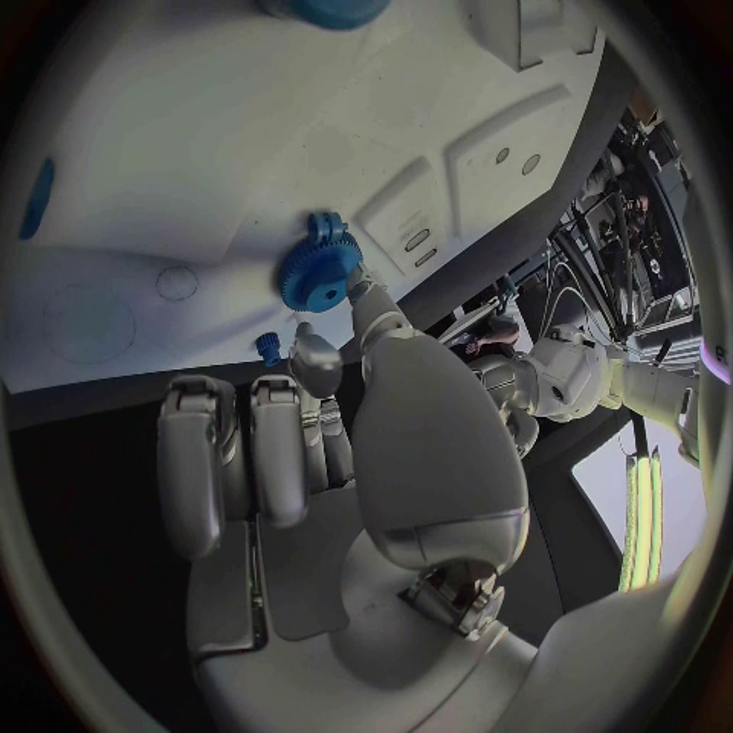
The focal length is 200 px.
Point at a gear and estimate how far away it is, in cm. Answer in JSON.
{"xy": [316, 275], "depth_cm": 11.4}
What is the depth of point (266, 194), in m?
0.07
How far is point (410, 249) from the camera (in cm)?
15.9
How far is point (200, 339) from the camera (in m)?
0.12
